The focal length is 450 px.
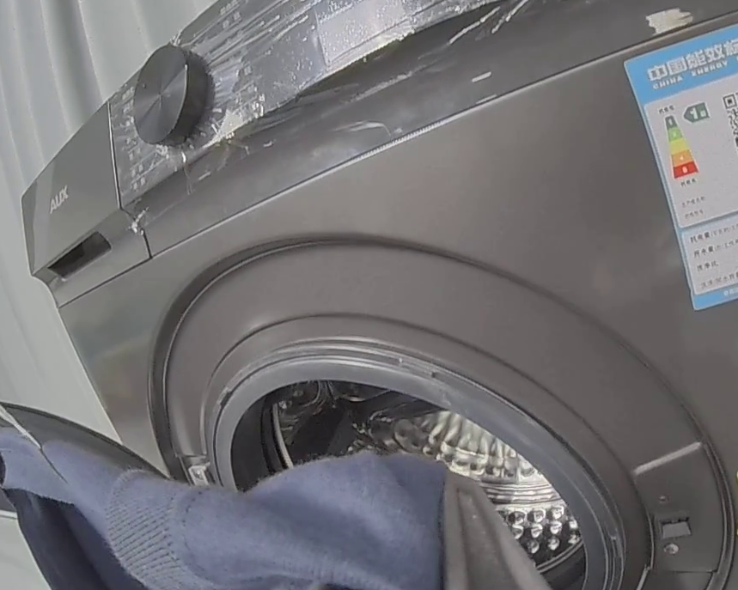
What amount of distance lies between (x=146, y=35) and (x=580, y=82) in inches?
41.32

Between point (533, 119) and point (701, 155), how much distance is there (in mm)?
72

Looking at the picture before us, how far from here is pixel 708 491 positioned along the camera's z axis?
193 millimetres

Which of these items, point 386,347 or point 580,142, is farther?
point 386,347

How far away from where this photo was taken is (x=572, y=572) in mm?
325

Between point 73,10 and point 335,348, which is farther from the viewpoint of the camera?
point 73,10

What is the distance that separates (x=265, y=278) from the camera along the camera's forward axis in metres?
0.28

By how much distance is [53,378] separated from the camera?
60.38 inches

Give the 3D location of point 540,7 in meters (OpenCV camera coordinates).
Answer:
(0.068, -0.115, 0.148)

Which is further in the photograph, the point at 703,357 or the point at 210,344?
the point at 210,344

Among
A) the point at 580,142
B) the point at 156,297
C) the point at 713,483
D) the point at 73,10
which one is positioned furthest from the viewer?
the point at 73,10

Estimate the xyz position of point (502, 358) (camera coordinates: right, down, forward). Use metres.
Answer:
(0.068, 0.034, 0.225)

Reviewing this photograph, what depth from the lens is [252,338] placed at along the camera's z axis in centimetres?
30.6

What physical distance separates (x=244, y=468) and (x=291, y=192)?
0.874 ft

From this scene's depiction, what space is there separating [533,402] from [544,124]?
0.470ft

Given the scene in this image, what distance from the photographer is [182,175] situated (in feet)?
0.85

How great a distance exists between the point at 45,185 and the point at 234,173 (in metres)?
0.26

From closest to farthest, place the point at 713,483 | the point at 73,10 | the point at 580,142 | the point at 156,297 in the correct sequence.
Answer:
the point at 580,142 < the point at 713,483 < the point at 156,297 < the point at 73,10

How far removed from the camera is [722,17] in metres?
0.12

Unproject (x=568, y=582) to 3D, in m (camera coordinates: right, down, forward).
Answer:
(0.160, 0.248, 0.322)

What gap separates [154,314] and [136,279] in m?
0.03

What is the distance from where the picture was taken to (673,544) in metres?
0.21

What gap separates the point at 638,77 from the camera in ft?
0.47
